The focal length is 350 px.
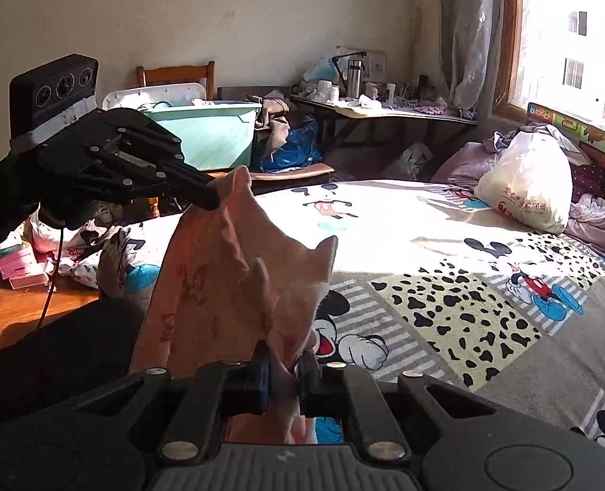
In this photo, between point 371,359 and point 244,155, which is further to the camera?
point 244,155

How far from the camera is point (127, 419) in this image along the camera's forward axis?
0.192 ft

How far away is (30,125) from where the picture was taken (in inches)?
6.81

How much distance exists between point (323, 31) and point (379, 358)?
191.9 cm

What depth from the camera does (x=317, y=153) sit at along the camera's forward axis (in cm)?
168.4

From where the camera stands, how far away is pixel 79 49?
130.7 centimetres

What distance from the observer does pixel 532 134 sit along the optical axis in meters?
1.112

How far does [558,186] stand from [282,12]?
161.2 cm

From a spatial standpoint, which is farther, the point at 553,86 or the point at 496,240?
the point at 553,86

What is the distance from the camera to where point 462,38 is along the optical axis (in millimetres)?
1580

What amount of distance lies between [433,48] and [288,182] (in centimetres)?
141.7

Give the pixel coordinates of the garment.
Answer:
(217, 277)

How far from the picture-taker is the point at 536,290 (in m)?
0.713

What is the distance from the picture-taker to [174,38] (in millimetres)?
1494

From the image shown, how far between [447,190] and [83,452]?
4.472 feet

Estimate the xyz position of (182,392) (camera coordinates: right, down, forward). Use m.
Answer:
(-0.029, 0.035, 0.076)

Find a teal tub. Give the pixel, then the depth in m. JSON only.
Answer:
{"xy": [207, 131], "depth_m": 1.363}

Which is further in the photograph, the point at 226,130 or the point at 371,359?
the point at 226,130

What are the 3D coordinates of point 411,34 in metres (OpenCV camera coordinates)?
(0.762, -1.454, 2.025)
